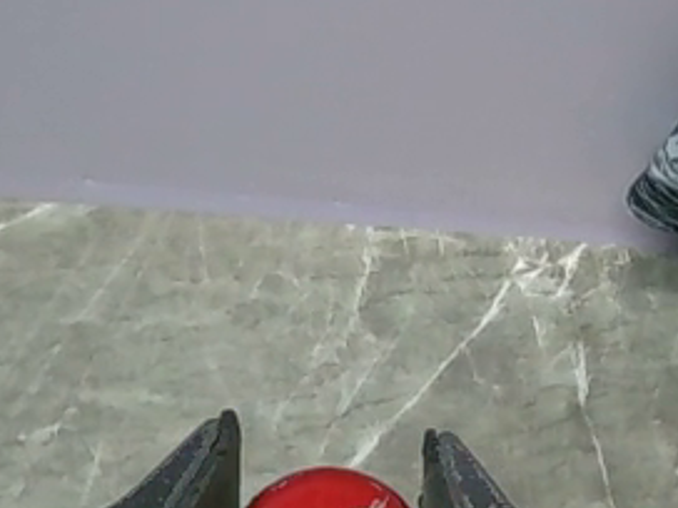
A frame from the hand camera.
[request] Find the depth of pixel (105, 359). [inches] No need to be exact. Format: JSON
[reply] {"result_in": 18}
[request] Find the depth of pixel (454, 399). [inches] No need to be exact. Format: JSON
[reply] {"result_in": 17}
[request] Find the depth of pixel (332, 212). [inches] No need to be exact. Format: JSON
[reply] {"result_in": 19}
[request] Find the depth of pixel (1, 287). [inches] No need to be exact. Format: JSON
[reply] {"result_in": 18}
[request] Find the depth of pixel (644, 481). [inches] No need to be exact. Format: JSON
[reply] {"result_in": 17}
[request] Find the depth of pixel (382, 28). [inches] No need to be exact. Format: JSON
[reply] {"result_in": 16}
